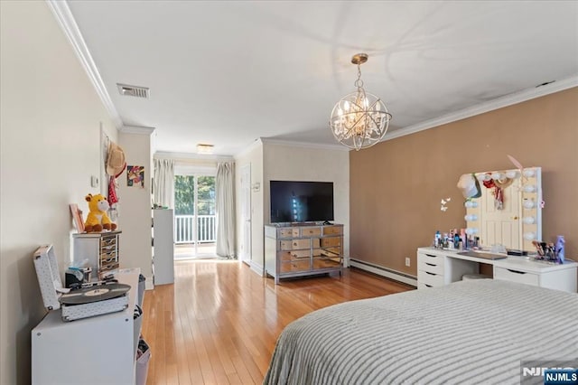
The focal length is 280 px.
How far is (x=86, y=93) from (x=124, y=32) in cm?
68

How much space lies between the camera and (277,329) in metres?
2.86

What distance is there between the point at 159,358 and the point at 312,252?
9.22 ft

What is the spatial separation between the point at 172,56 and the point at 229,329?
2.52 m

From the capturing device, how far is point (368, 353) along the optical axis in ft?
3.52

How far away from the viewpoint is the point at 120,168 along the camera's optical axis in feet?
10.3

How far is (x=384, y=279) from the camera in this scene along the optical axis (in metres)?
4.58

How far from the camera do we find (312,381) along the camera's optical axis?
3.84ft

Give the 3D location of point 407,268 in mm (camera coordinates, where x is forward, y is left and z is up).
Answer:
(4258, -1779, -1143)

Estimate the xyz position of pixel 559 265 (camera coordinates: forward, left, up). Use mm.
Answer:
(2451, -2333, -627)

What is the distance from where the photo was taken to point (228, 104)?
125 inches

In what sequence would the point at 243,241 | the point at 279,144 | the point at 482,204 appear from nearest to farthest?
the point at 482,204, the point at 279,144, the point at 243,241

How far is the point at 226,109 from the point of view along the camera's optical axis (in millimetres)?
3355

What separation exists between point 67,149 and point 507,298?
9.12 feet

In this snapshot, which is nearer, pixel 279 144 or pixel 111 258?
pixel 111 258

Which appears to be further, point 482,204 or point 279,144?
point 279,144

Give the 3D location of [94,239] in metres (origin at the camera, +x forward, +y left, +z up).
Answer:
(1.87, 1.28, -0.31)

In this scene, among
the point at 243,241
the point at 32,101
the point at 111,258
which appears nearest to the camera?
the point at 32,101

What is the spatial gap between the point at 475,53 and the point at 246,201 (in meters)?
4.51

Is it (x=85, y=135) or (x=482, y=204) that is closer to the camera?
(x=85, y=135)

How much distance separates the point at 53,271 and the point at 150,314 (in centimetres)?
215

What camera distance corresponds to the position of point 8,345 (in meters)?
1.10

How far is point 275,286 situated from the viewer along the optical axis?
433 centimetres
